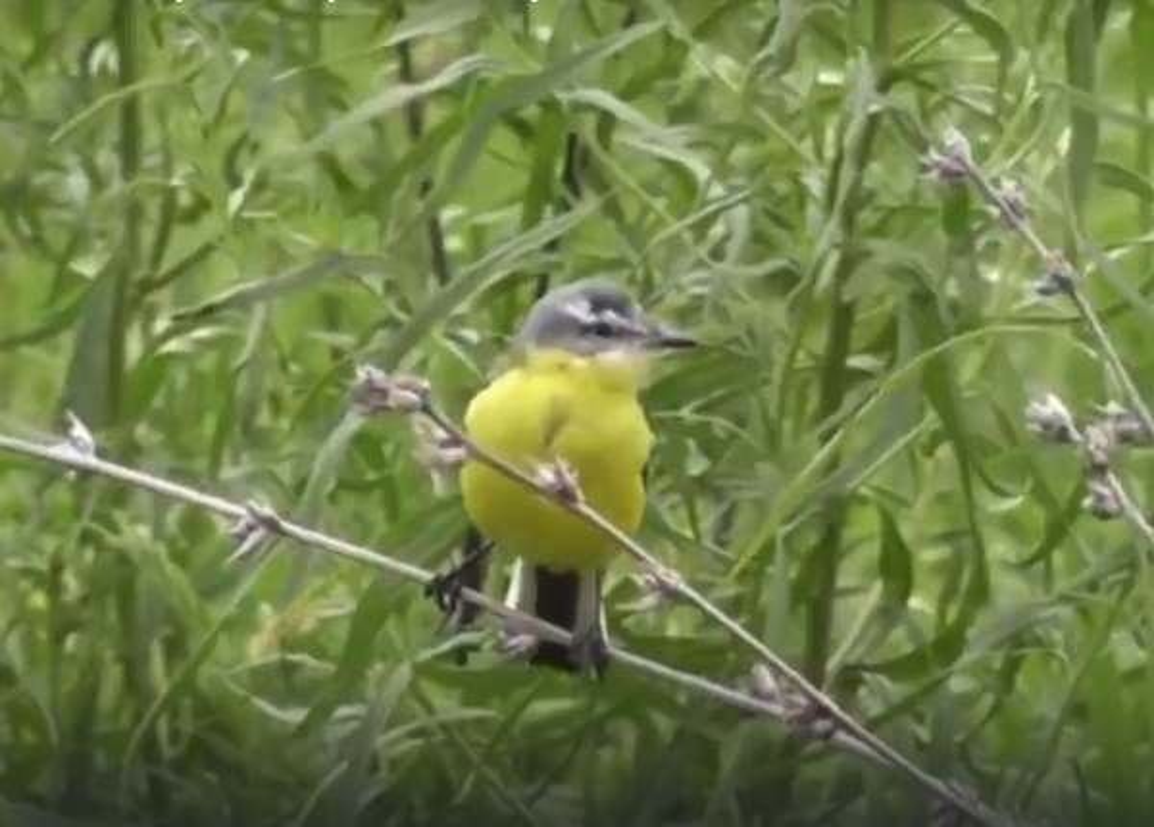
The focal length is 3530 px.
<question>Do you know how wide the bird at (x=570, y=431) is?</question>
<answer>~0.047 m.</answer>
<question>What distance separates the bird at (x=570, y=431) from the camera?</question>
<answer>~0.905 m.</answer>
